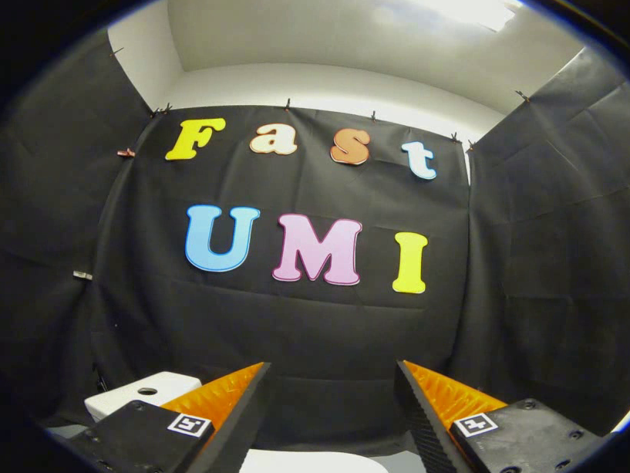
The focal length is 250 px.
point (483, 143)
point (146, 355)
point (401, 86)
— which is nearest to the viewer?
point (146, 355)

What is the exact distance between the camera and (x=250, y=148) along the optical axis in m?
1.17

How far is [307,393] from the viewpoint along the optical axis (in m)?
0.82

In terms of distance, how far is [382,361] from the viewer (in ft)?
2.95

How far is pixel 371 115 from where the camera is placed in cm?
136.0

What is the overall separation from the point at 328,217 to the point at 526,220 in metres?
0.90

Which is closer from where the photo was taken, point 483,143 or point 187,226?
point 187,226

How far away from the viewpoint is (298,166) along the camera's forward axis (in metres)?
1.16

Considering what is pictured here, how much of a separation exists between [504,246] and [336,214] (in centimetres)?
79.2

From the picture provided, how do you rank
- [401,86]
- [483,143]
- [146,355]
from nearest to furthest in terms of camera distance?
[146,355] → [483,143] → [401,86]

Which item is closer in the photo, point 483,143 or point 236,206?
point 236,206

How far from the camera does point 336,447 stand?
75.6 cm

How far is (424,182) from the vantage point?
122.0cm

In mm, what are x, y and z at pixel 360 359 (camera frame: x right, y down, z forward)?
(176, 563, 891)

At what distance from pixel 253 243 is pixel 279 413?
81.8 centimetres

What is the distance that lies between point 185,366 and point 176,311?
0.26 meters

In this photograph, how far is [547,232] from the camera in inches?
27.24

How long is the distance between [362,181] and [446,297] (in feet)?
2.44

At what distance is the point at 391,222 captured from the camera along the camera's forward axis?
111.6 centimetres

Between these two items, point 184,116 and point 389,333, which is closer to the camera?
point 389,333

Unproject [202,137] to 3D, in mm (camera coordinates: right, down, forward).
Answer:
(-609, -617, 1167)

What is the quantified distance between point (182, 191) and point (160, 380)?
0.90 meters

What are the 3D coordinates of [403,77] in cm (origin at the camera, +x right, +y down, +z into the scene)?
(67.2, -154.1, 159.3)
